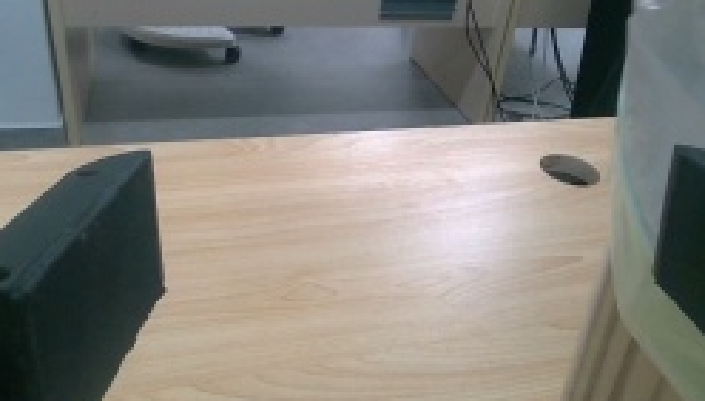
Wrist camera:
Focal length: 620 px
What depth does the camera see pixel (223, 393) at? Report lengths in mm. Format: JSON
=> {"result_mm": 300}
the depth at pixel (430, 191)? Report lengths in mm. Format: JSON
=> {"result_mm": 464}
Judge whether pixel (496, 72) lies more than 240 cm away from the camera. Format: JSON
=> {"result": false}
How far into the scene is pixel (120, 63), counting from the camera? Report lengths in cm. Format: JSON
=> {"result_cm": 191.1}
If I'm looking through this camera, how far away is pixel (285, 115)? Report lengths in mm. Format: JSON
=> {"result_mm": 1764}
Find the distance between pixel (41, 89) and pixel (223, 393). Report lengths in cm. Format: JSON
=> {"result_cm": 133.6}
